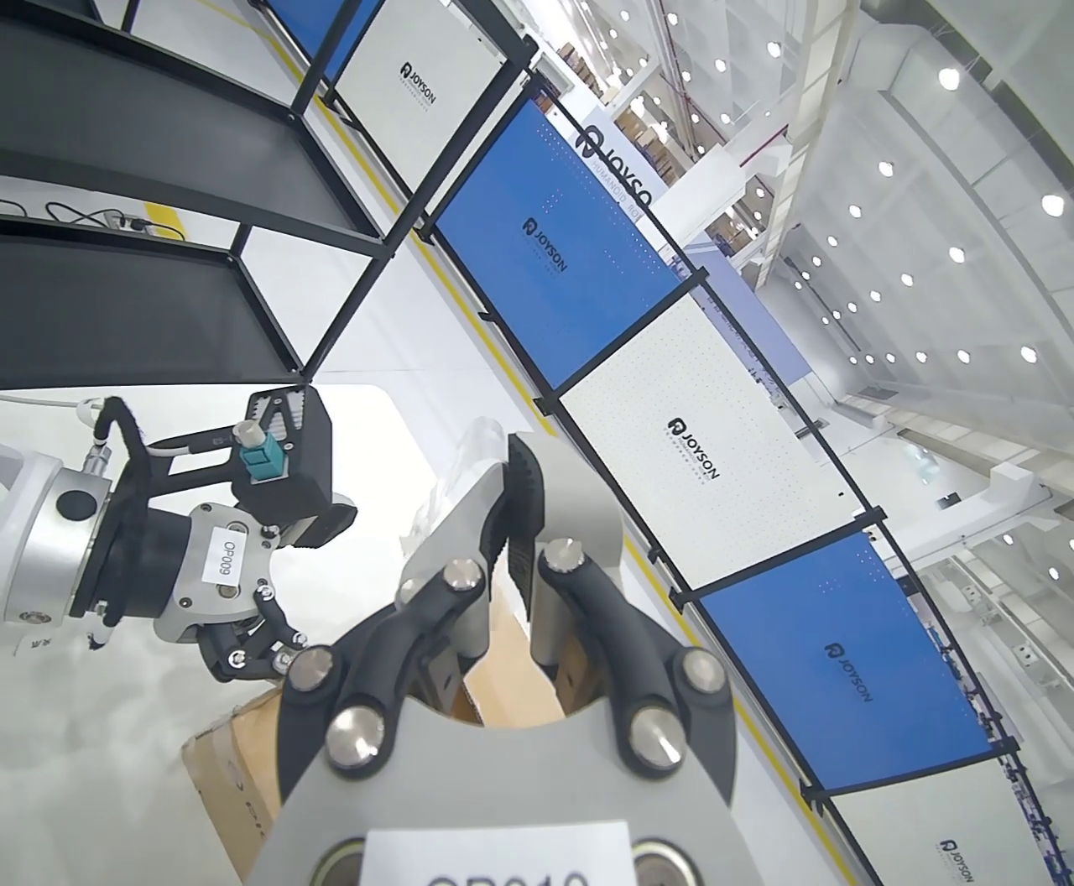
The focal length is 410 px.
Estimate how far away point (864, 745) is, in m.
2.107
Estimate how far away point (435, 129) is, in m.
2.479
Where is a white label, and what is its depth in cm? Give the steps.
Position in the image: (225, 545)
Edges: (219, 583), (230, 529)
Span in pixels = sqrt((230 - 219)^2 + (583 - 529)^2) = 55 px
Physical span: about 3.1 cm
Distance = focal length * physical span / span in pixels = 410 * 3.1 / 55 = 23.1 cm
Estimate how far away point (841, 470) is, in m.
1.959
